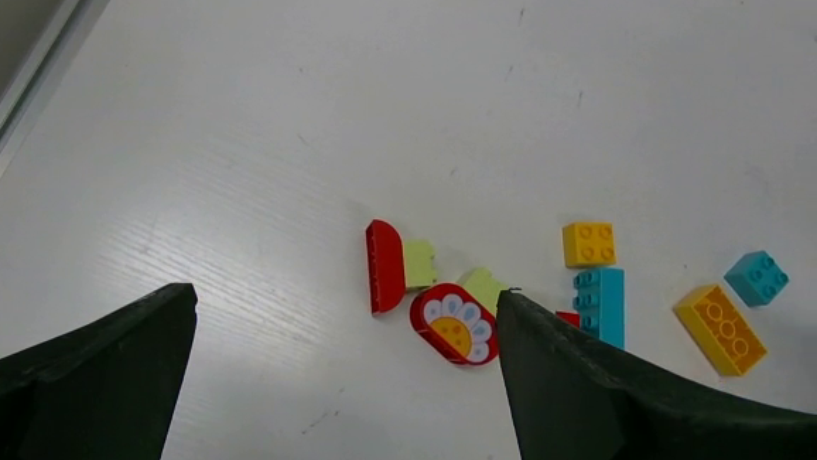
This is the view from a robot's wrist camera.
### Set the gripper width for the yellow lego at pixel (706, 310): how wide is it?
0.038 m

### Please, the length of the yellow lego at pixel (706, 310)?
0.070 m

